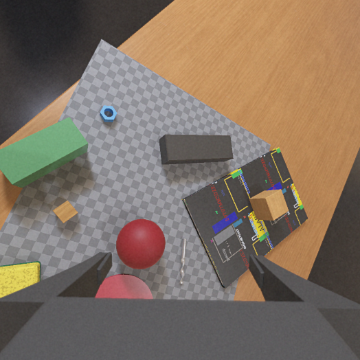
**Question:** What's the length of the vector from the cube @ (268, 204) to the nut @ (108, 109) in centimetres?
**Answer:** 28.2

**Question:** farther from camera: the block @ (65, 211) or the cube @ (268, 204)?
**Answer:** cube

**Question:** Depth reading at the ball @ (140, 244) in centimetres?
**Answer:** 24.7

**Question:** How far is it from the block @ (65, 211) over to the point at (148, 85) in centimetres?
**Answer:** 21.9

**Question:** How far is the book @ (235, 216) away from the ball @ (140, 244) in centimetres?
**Answer:** 18.4

**Question:** I want to know how far the nut @ (108, 109) is from the camera. I need it in centimetres.
**Answer:** 30.4

**Question:** farther from camera: the book @ (235, 216) or the point at (141, 245)?
**Answer:** book @ (235, 216)

